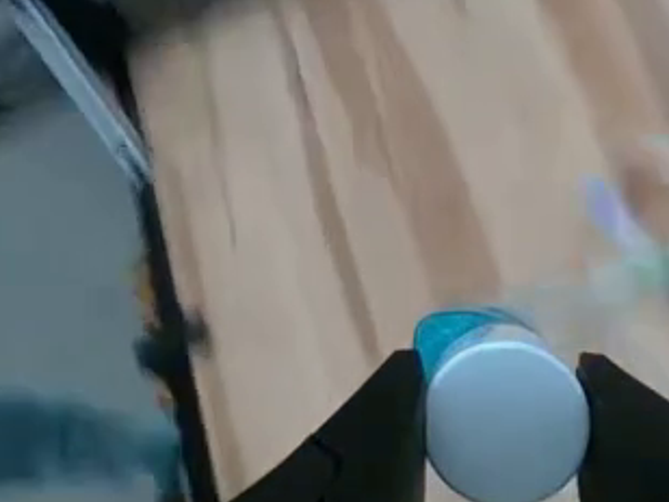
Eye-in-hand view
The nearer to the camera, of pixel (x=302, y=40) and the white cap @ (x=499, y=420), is the white cap @ (x=499, y=420).
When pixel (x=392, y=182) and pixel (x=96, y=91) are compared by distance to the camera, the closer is pixel (x=392, y=182).
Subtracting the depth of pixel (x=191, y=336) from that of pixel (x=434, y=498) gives -10.3 centimeters.
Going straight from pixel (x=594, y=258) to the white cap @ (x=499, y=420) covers 34.8 centimeters.
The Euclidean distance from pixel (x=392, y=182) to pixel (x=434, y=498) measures 20.7 centimeters.
